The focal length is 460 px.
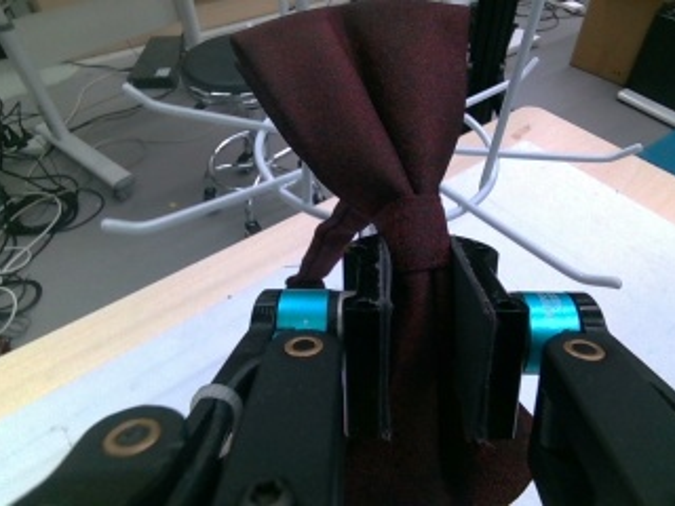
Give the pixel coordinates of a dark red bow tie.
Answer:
(389, 138)

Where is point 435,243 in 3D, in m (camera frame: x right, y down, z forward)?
(0.020, -0.002, 0.090)

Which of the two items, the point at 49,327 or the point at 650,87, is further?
the point at 650,87

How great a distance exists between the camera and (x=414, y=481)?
0.087m

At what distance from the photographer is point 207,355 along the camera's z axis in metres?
0.360

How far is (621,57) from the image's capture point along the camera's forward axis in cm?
183.3

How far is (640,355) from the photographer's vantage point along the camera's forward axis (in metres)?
0.340

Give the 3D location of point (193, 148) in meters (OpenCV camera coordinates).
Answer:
(-0.526, -0.383, 1.720)

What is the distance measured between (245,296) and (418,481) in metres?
0.325

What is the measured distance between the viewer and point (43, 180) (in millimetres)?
1598

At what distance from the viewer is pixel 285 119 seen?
8.9 cm

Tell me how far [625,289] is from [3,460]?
0.485 m

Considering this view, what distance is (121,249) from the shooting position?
138.7 cm

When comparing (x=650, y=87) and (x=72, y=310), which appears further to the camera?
(x=650, y=87)

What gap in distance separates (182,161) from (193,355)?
1436 millimetres

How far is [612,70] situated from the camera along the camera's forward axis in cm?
189.0

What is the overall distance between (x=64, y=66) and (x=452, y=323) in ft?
8.463

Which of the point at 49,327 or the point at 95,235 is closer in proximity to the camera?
the point at 49,327
